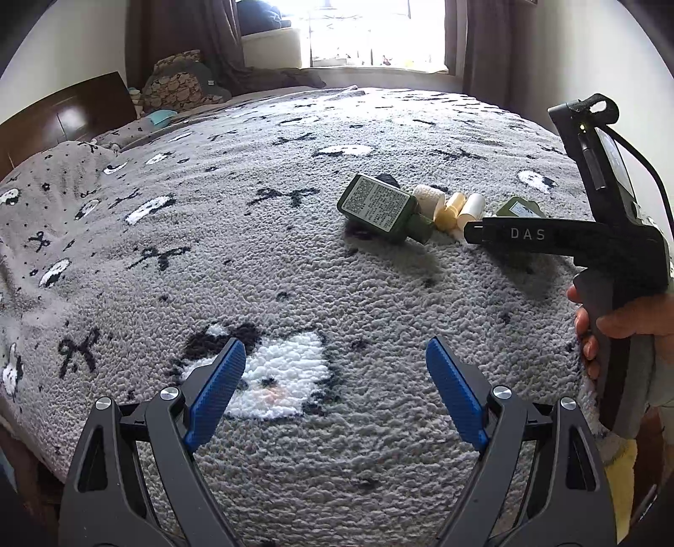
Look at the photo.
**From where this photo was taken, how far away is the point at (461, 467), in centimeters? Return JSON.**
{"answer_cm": 9.3}

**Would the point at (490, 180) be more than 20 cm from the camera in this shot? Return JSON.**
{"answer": true}

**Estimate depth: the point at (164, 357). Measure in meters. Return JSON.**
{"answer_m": 0.139}

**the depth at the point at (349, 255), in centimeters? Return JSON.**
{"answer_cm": 20.1}

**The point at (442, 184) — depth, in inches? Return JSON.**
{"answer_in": 11.2}

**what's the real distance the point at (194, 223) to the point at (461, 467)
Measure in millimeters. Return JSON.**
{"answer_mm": 319}

